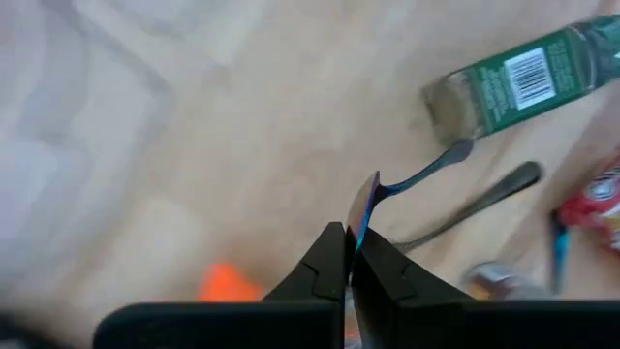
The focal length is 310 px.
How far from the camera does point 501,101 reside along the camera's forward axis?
17.1 centimetres

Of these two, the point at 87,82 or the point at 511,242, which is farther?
the point at 511,242

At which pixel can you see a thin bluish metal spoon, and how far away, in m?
(412, 178), 0.212 m

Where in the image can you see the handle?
[437, 162]

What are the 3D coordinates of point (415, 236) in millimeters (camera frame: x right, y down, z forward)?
(70, 40, 215)

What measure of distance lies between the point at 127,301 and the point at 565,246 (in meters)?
0.306

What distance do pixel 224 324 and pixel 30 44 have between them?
0.229 meters

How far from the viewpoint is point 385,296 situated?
0.064 metres

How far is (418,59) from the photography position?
204 mm

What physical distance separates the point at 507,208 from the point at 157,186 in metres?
0.236

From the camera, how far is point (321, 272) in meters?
0.069

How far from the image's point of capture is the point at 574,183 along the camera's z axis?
0.224 m

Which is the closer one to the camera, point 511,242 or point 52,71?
point 52,71

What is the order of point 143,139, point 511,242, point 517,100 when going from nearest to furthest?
1. point 517,100
2. point 143,139
3. point 511,242

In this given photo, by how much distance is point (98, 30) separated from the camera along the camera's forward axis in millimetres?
182

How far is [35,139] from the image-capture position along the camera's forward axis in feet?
0.603

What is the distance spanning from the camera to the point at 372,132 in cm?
20.6

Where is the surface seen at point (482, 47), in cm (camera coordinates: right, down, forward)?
(11.4, -8.7, 20.8)

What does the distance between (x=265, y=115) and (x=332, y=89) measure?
0.150 feet

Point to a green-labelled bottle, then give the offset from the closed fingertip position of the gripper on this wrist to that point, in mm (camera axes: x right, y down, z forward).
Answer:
(519, 79), offset (103, -73, 60)
